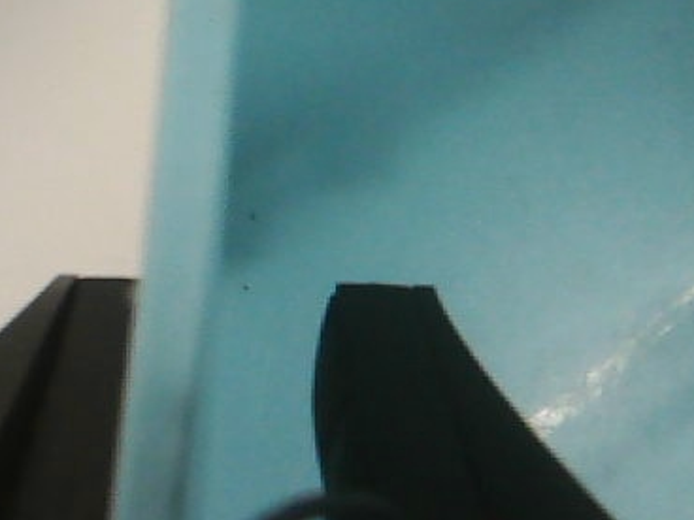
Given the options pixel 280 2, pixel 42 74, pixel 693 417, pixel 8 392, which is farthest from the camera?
pixel 42 74

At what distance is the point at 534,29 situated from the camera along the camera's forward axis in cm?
18.9

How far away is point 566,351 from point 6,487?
5.96 inches

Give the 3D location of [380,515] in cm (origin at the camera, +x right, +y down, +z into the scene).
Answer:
(0.2, 2.0, 7.8)

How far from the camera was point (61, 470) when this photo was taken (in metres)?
0.081

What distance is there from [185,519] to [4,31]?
232 mm

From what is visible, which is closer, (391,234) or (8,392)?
(8,392)

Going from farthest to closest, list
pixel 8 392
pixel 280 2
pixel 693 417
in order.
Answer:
pixel 693 417, pixel 280 2, pixel 8 392

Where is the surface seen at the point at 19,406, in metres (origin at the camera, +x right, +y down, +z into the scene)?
(-0.029, 0.013, 0.083)

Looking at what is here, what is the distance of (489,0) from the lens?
0.186 m

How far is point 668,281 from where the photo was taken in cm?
20.7

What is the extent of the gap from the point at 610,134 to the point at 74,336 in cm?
13.4

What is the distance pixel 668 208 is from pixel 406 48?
6.4 centimetres

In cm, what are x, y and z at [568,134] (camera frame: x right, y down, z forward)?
(4.5, -2.6, 19.7)

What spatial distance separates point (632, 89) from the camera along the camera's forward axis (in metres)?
0.196

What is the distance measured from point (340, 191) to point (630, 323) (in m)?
0.067

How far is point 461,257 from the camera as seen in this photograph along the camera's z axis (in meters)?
0.200

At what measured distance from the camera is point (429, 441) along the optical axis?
8.6 centimetres

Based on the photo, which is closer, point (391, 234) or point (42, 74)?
point (391, 234)

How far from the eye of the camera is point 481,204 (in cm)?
19.9

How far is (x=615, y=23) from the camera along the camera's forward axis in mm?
192

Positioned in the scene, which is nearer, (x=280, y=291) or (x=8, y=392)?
(x=8, y=392)
